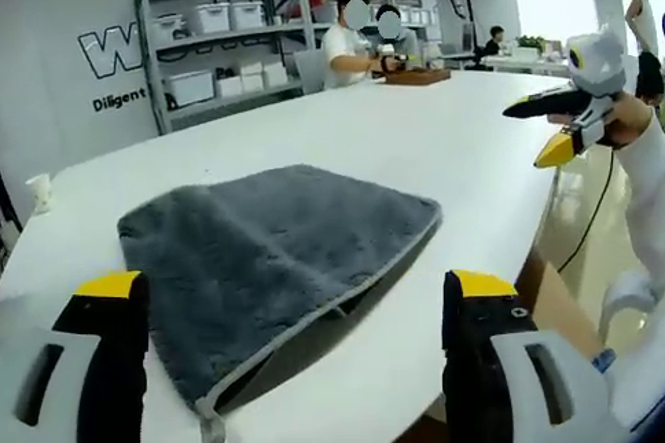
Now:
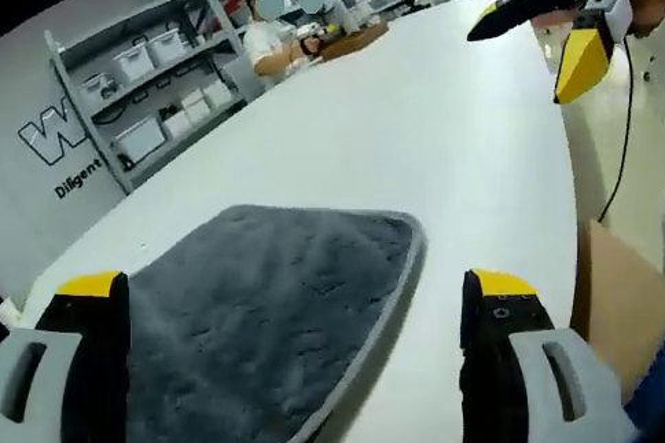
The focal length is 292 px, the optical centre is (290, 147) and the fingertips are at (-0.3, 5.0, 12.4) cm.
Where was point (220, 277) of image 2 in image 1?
[295, 202]
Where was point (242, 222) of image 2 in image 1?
[311, 176]
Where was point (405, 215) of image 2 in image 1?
[433, 201]
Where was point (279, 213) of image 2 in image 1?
[340, 178]
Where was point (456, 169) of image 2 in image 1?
[470, 190]
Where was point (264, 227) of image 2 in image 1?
[328, 183]
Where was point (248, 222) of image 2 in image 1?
[315, 177]
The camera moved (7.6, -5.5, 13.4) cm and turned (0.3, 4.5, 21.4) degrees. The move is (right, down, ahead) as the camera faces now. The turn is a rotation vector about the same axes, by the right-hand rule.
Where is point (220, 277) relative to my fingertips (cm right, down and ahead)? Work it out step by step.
Match in image 1: (295, 202)
Lens distortion: too large to triangulate
Depth by eye ≈ 28.2 cm
Right of the camera ≈ -7.5 cm
Down from the camera ≈ 13.8 cm
From the fingertips = (right, down, depth) − fingertips = (-7.5, 13.8, 28.2) − (-0.3, 5.0, 12.4) = (-7.2, 8.8, 15.8) cm
Between the fingers? no
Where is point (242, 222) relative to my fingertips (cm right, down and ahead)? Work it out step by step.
Match in image 1: (311, 176)
Lens distortion: small
Without the rotation = (311, 176) rotated by (-0.3, -4.5, -21.4) degrees = (298, 172)
Disparity in x = 298 − 242 = 56 px
Pixels from centre = 298 − 290 = 8 px
Depth = (focal length × move right − pixels from centre × move ahead) ÷ disparity = (292 × 7.6 − 8 × 13.4) ÷ 56 = (2219.2 − 107.2) ÷ 56 = 2112 ÷ 56 = 37.7 cm
Right of the camera ≈ -6.5 cm
Down from the camera ≈ 10.0 cm
From the fingertips = (right, down, depth) − fingertips = (-6.5, 10.0, 37.7) − (-0.3, 5.0, 12.4) = (-6.2, 5.0, 25.3) cm
Between the fingers? no
